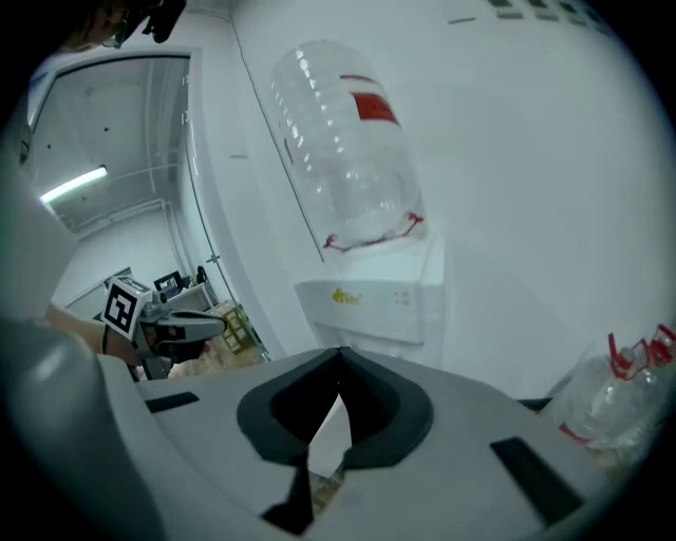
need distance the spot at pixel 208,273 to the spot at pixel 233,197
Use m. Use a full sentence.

The distance from the spot at pixel 208,273 to the spot at pixel 233,197 is 2.580 m.

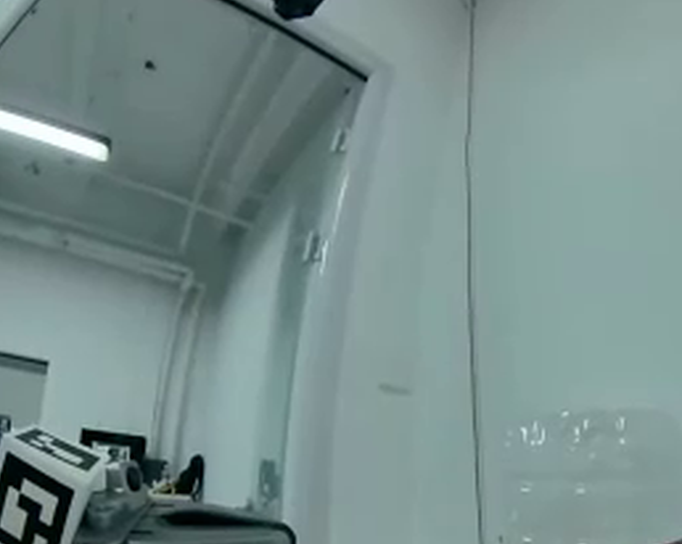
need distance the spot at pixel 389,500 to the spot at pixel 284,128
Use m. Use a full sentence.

The distance from the spot at pixel 389,500 to the spot at pixel 284,128 is 2.753 m.

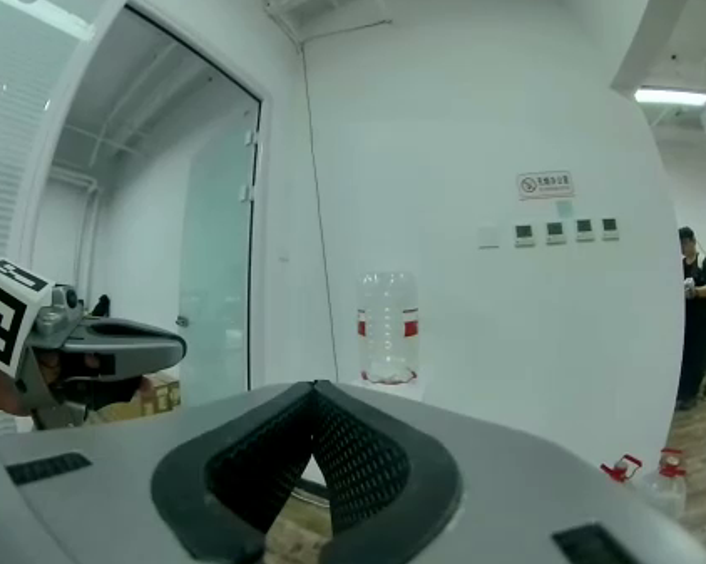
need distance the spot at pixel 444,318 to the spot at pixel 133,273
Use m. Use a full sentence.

The distance from the spot at pixel 444,318 to the spot at pixel 133,273 is 2.999 m.

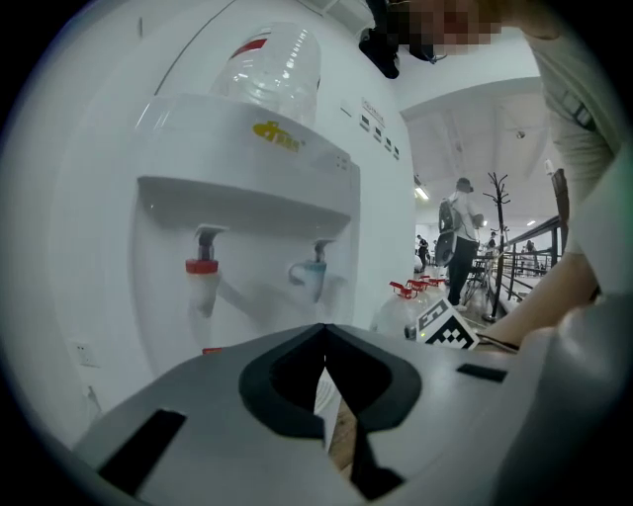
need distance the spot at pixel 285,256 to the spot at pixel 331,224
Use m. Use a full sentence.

The distance from the spot at pixel 285,256 to the spot at pixel 331,224 is 0.077 m.

